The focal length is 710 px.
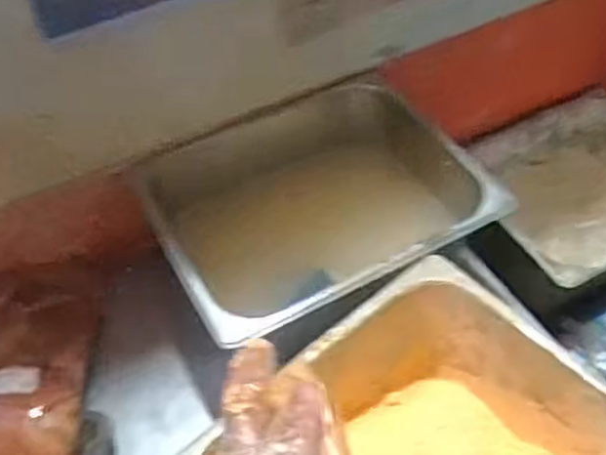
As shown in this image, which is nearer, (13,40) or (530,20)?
(13,40)

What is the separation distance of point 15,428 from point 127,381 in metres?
0.117

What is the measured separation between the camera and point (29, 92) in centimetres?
64.4

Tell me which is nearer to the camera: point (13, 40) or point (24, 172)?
point (13, 40)

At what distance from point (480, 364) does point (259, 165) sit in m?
0.326

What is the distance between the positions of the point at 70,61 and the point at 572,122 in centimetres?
76.7

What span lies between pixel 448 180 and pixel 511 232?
0.149 meters

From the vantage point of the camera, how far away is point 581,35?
1.007 metres

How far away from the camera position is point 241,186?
805 millimetres

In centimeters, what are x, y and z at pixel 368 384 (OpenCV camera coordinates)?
(6.4, 15.3, 69.4)

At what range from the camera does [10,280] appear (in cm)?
77.7

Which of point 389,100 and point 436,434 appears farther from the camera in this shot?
point 389,100

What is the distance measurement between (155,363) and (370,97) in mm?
378

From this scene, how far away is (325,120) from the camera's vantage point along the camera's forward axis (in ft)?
2.675

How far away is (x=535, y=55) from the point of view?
0.995m

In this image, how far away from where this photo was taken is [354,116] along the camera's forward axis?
817 mm

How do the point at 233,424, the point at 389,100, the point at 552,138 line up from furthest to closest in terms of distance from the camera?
the point at 552,138 > the point at 389,100 > the point at 233,424

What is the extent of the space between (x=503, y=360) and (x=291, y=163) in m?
0.326

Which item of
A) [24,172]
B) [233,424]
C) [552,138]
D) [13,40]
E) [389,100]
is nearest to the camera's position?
[233,424]

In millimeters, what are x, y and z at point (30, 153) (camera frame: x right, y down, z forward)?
(-255, -69, 679)

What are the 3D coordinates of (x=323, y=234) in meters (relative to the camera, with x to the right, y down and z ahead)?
(0.024, 0.009, 0.837)

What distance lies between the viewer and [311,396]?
0.388m

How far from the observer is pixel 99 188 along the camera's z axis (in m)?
0.805
